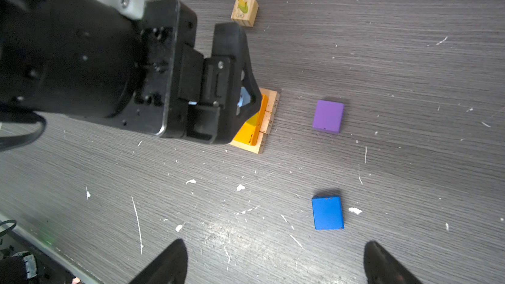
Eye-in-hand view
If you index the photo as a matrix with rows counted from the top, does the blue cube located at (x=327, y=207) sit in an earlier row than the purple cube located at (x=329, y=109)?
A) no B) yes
A
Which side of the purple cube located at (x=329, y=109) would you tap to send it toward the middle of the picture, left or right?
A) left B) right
B
